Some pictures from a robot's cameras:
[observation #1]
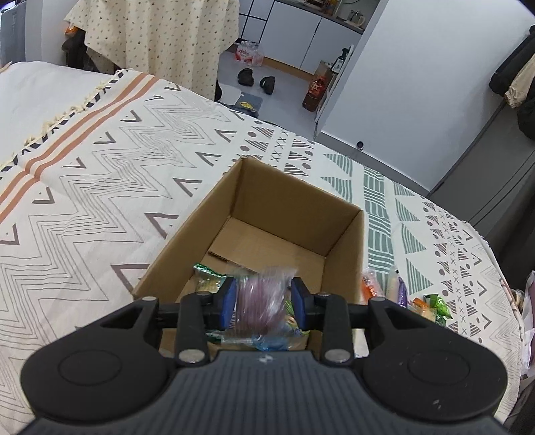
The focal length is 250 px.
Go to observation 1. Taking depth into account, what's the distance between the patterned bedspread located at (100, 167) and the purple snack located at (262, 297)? 338 mm
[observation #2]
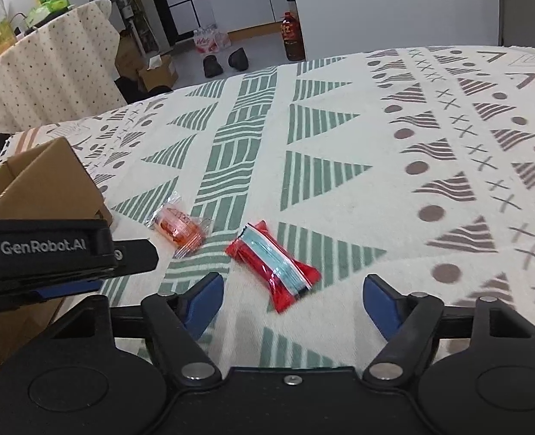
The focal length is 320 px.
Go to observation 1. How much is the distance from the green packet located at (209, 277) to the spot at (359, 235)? 160 mm
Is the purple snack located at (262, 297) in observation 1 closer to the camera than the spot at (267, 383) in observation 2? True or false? false
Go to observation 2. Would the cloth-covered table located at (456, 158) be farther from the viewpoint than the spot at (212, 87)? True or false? false
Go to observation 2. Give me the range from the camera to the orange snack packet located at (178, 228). 229 mm
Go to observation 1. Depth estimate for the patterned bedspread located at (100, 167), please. 317 mm
